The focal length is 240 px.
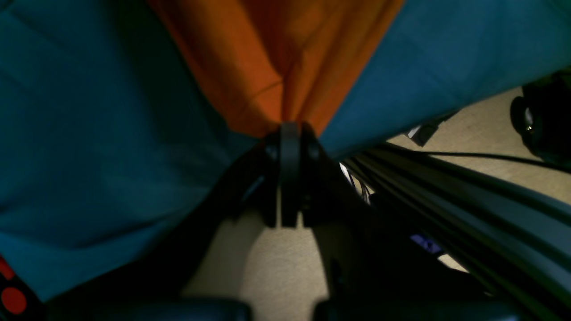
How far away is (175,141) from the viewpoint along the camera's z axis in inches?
6.43

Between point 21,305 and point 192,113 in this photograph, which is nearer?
point 192,113

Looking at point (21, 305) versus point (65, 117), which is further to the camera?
point (21, 305)

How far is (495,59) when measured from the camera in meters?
0.16

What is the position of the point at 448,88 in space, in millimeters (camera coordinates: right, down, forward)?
(106, -51, 162)

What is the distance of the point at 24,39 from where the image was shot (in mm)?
145

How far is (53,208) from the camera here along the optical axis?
0.17m

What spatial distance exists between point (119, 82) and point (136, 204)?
8.4cm

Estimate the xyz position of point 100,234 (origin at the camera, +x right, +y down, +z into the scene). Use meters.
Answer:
(-0.141, 0.053, 0.178)

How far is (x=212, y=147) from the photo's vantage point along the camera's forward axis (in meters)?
0.17

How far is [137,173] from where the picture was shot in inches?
6.60

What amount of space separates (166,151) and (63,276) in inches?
5.26

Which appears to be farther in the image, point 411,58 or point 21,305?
point 21,305

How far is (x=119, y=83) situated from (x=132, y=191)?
0.241ft

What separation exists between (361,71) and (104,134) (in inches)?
6.82

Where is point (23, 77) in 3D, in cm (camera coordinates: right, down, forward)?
(-16.9, -5.5, 15.0)

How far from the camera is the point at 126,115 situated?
158mm

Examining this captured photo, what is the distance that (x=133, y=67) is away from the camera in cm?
15.1

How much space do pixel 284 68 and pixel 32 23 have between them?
0.513ft

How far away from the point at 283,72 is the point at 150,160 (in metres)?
0.11

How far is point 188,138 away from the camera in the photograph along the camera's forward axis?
0.535 feet
